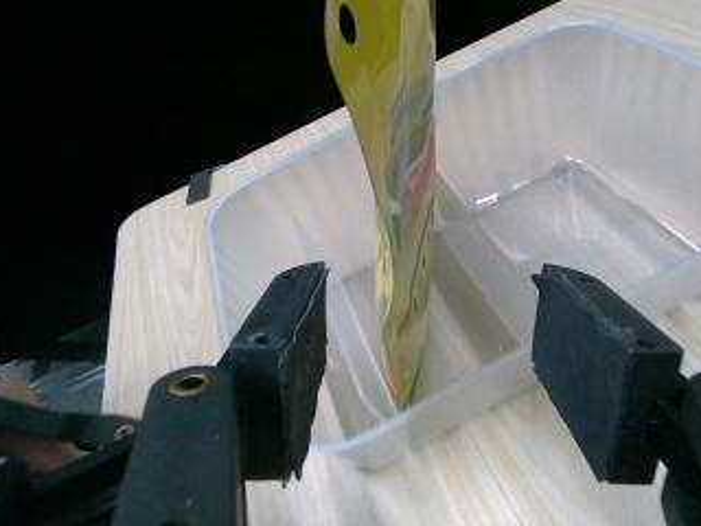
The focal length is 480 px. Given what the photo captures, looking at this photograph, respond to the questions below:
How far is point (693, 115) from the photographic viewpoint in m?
0.216

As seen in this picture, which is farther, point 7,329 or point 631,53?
point 7,329

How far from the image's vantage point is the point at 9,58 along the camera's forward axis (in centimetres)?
76.1

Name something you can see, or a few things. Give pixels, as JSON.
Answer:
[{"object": "clear plastic rectangular tub", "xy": [642, 165]}]

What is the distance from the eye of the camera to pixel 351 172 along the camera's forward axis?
27.8 cm

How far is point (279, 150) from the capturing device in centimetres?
45.4

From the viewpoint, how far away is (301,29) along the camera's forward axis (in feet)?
2.722

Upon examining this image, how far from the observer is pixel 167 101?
0.857 metres

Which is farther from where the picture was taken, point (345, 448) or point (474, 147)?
point (474, 147)

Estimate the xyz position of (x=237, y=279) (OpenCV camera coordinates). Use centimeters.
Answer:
(-5.8, 0.8, 25.0)

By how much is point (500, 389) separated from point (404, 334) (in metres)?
0.064

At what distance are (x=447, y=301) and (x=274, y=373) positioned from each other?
22.0 centimetres

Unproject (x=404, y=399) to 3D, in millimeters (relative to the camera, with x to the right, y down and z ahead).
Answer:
(23, 57, 196)

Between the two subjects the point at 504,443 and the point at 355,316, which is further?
the point at 355,316

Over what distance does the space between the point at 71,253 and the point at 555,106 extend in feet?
3.349

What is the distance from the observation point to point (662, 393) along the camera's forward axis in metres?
0.068

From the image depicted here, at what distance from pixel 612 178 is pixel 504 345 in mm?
134

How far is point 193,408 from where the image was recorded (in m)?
0.062
